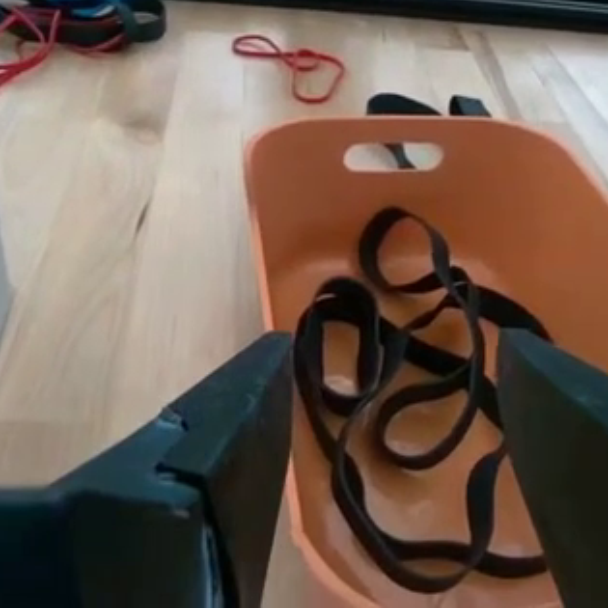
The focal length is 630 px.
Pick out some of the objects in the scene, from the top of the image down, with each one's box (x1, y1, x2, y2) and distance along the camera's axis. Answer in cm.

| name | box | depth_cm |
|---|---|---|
| red cord | [232, 35, 345, 104] | 47.8 |
| black strap | [293, 208, 550, 593] | 25.3 |

